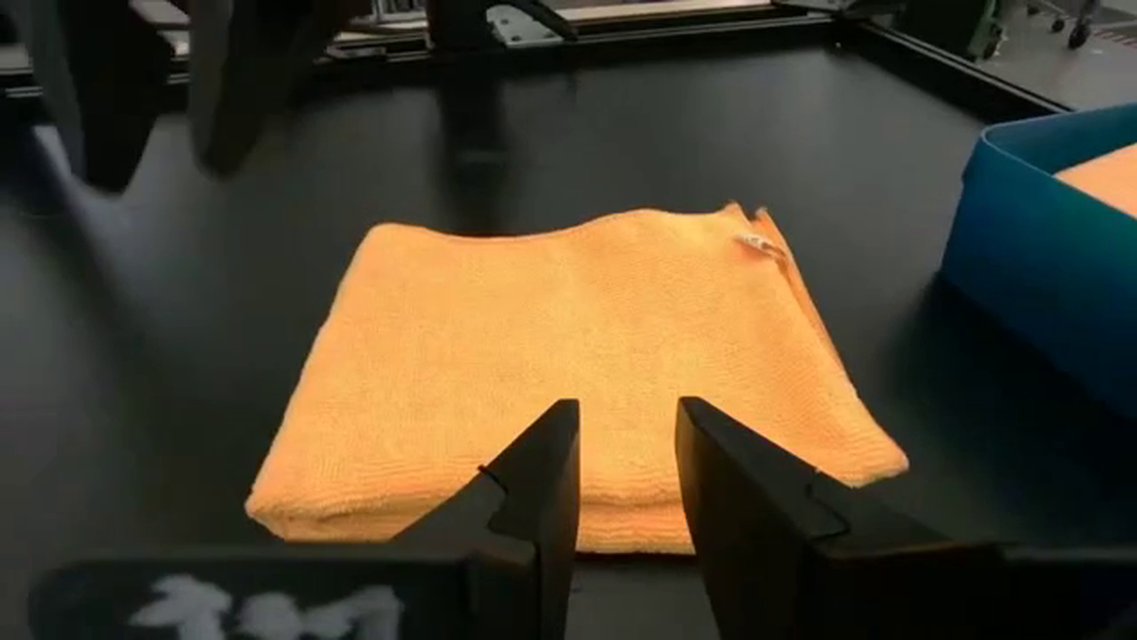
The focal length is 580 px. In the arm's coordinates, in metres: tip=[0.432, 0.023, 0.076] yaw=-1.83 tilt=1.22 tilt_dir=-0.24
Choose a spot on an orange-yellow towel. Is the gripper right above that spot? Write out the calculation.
Orange-yellow towel: at (626, 312)
Where the gripper would land: (618, 608)
Gap right in the picture ≈ 0.009 m
Gap up in the picture ≈ 0.113 m
Picture right, in the arm's axes = (cos(yaw), sin(yaw)) = (cos(-1.83), sin(-1.83)) = (-0.256, -0.967)
Picture up, in the arm's axes = (-sin(yaw), cos(yaw)) = (0.967, -0.256)
Move = gap right × picture right + gap up × picture up = 0.009 × (-0.256, -0.967) + 0.113 × (0.967, -0.256) = (0.107, -0.038) m
Goal = tip + move = (0.432, 0.023) + (0.107, -0.038) = (0.539, -0.015) m
Distance to move = √(0.107² + (-0.038)²) = 0.114 m
Lined up (within 0.02 m)? 0.114 ≥ 0.02, so no
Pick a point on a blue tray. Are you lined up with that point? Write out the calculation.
Blue tray: at (1040, 256)
Where the gripper would land: (618, 608)
Gap right in the picture ≈ 0.168 m
Gap up in the picture ≈ 0.113 m
Picture right, in the arm's axes = (cos(yaw), sin(yaw)) = (cos(-1.83), sin(-1.83)) = (-0.256, -0.967)
Picture up, in the arm's axes = (-sin(yaw), cos(yaw)) = (0.967, -0.256)
Move = gap right × picture right + gap up × picture up = 0.168 × (-0.256, -0.967) + 0.113 × (0.967, -0.256) = (0.066, -0.191) m
Goal = tip + move = (0.432, 0.023) + (0.066, -0.191) = (0.498, -0.168) m
Distance to move = √(0.066² + (-0.191)²) = 0.202 m
Lined up (within 0.02 m)? 0.202 ≥ 0.02, so no
